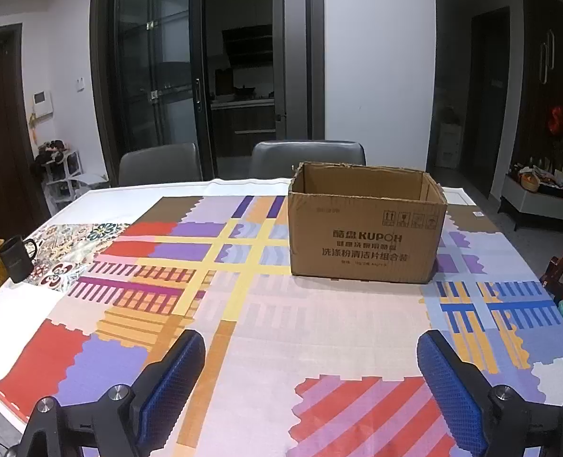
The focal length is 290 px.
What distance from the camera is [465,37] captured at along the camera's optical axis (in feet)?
8.36

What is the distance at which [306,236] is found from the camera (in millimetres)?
439

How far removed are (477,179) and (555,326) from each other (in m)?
3.12

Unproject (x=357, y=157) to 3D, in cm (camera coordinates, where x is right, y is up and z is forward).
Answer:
(23.6, 22.9, 88.4)

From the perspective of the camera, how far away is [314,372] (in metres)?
0.32

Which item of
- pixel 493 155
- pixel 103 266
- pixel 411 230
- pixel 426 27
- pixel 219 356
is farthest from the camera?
pixel 493 155

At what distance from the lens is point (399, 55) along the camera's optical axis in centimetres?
124.3

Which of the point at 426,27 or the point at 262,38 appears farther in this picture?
the point at 262,38

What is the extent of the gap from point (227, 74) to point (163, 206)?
340.5 centimetres

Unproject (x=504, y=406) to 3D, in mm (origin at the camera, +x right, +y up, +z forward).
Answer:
(61, -49, 52)

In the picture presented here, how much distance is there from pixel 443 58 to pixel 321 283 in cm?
379.3

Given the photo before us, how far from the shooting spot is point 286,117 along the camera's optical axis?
5.754 ft

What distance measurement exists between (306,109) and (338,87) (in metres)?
0.25

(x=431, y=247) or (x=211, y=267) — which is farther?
(x=211, y=267)

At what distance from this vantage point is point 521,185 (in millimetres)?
1790

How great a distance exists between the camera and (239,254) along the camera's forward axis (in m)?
0.56

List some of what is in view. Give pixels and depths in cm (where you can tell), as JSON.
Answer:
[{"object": "glossy dark mug", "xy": [18, 259]}, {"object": "patterned tablecloth", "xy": [314, 344], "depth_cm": 35.6}, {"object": "matt corrugated cardboard box", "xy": [368, 228], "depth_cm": 40.8}]

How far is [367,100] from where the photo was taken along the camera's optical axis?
4.618ft
